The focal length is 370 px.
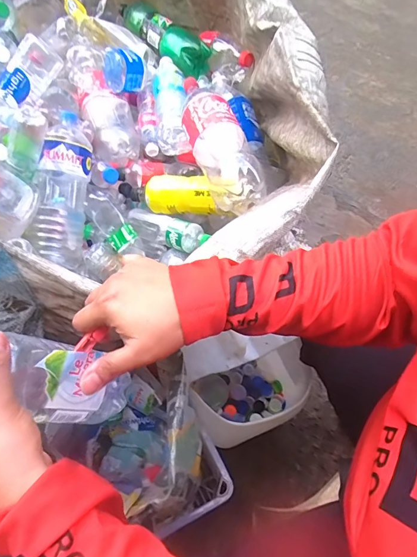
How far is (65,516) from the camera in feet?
0.740

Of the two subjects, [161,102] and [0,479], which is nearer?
[0,479]

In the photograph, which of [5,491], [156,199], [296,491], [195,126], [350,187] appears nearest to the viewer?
[5,491]

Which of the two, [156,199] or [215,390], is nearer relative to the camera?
[156,199]

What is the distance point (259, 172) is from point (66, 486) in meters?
0.528

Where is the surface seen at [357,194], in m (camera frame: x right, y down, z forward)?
(0.553, -0.311, 1.376)

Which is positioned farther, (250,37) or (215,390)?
(215,390)

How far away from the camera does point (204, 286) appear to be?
0.300m

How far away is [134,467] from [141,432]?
60 mm

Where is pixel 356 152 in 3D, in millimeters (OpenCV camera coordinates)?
(598, -508, 1497)

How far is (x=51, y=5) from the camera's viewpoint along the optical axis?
872 mm

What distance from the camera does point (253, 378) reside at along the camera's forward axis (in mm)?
971

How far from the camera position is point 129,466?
0.670m

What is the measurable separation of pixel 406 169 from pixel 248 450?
3.885 ft

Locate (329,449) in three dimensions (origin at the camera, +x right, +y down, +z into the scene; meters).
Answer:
(0.301, 0.423, 0.907)

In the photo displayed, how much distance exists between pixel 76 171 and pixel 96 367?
0.547m

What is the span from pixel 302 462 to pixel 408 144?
1.290 m

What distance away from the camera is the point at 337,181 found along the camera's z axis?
1.418m

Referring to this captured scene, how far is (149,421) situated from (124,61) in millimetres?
731

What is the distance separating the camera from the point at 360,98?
5.379ft

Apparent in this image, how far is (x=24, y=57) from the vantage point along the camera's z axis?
0.767m

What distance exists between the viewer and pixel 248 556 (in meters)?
0.803

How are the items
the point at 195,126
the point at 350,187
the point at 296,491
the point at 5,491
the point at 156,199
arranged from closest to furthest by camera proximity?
the point at 5,491, the point at 195,126, the point at 156,199, the point at 296,491, the point at 350,187
